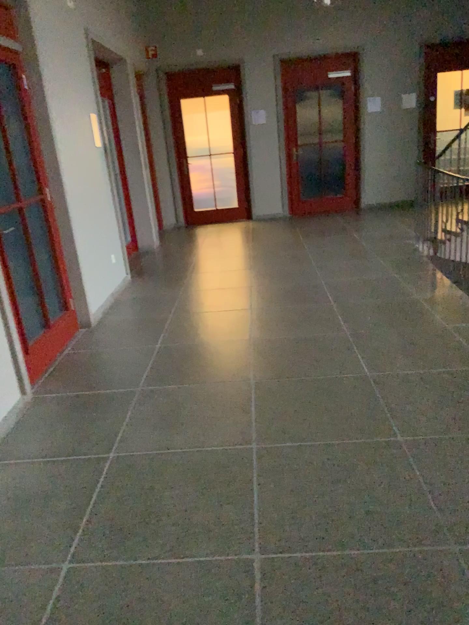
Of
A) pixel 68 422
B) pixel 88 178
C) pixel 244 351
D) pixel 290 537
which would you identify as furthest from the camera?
pixel 88 178

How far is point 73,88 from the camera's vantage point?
4.48 metres

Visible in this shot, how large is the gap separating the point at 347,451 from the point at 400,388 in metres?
0.69

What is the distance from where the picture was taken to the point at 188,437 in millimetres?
2604

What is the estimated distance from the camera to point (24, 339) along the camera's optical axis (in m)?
3.21

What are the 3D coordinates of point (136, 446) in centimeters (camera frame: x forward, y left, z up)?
(255, 48, -70)

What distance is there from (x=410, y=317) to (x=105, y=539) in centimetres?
274

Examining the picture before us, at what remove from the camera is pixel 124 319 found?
4.38 meters

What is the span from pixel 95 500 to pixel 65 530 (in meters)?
0.18

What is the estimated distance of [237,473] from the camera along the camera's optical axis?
229 cm

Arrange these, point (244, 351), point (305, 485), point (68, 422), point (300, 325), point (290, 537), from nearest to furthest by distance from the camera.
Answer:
point (290, 537) < point (305, 485) < point (68, 422) < point (244, 351) < point (300, 325)

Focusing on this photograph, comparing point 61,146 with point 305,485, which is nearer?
point 305,485

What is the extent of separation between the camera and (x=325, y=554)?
5.94 ft

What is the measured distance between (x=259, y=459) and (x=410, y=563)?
2.66 feet

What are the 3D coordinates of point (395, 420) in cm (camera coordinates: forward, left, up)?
(258, -81, -57)

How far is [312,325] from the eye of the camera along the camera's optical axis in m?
3.88

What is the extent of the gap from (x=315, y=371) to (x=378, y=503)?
120 cm

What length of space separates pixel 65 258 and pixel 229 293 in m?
1.51

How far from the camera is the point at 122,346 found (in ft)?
12.5

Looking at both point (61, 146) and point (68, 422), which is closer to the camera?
point (68, 422)

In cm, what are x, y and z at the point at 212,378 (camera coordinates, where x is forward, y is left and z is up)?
(320, 13, -45)

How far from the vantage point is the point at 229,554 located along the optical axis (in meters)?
1.85
